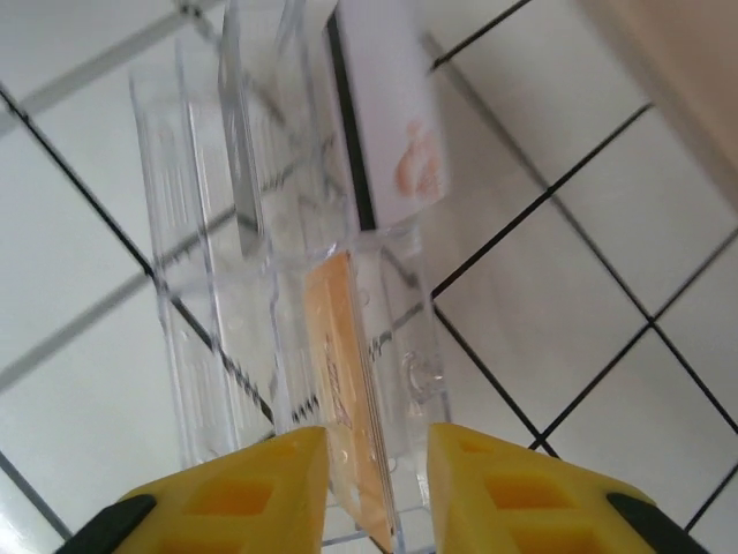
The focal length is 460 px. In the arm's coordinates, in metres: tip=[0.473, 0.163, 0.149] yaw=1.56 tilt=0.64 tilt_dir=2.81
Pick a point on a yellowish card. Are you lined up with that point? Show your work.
Yellowish card: at (346, 381)
Where the gripper would land if lowered straight down: (334, 408)
Gap right in the picture ~ 0.003 m
Gap up in the picture ~ 0.010 m
Picture right, in the arm's axes = (cos(yaw), sin(yaw)) = (cos(1.56), sin(1.56)) = (0.011, 1.000)
Picture up, in the arm's axes = (-sin(yaw), cos(yaw)) = (-1.000, 0.011)
Move = gap right * picture right + gap up * picture up = 0.003 * (0.011, 1.000) + 0.010 * (-1.000, 0.011) = (-0.010, 0.003) m
New position = tip + move = (0.473, 0.163) + (-0.010, 0.003) = (0.463, 0.166) m
Distance to move = sqrt((-0.010)**2 + 0.003**2) = 0.010 m
Lined up (within 0.02 m)? 0.010 < 0.02, so yes
